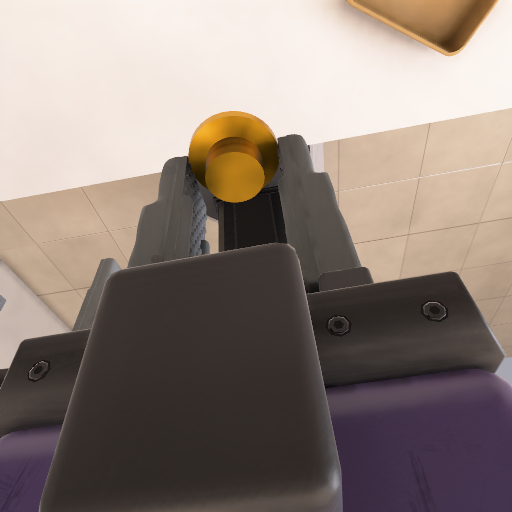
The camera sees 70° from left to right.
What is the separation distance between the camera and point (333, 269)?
91 mm

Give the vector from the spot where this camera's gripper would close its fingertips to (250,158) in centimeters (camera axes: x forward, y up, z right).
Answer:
(-2.4, 0.1, 0.5)

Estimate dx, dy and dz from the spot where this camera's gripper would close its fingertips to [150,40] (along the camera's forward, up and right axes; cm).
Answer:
(10.9, 12.1, -6.9)

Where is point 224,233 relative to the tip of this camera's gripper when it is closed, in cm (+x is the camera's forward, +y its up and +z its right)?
(91.3, 3.2, -8.5)

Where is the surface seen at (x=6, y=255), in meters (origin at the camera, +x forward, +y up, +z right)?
(1.630, 0.002, -1.113)

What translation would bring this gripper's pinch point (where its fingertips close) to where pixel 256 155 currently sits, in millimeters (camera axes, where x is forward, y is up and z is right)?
(-21, 3, 7)

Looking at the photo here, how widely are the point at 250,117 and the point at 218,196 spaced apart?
3.1 centimetres

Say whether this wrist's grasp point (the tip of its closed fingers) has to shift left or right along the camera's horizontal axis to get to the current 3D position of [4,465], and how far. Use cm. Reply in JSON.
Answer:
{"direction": "left", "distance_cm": 3.5}

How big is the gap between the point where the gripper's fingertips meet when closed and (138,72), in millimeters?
183

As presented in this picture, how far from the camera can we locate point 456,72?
0.972 feet

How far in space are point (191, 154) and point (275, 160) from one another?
33 mm

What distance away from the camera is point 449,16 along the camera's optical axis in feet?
0.87

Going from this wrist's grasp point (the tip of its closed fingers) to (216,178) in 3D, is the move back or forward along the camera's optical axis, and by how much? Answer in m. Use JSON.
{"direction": "back", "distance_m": 0.019}

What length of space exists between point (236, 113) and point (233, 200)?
0.03 metres

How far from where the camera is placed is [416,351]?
63 mm

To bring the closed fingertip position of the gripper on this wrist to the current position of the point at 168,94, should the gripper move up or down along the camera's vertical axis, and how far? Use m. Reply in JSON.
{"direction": "up", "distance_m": 0.095}

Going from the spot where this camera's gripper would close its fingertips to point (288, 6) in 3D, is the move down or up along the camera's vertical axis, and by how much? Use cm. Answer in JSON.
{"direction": "up", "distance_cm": 14.0}

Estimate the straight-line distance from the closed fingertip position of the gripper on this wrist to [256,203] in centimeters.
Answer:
99.2

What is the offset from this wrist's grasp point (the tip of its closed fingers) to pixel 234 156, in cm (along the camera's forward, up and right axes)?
(-2.5, 0.1, -0.1)

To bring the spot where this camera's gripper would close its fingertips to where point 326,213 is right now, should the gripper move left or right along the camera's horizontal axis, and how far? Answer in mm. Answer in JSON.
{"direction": "right", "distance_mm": 28}
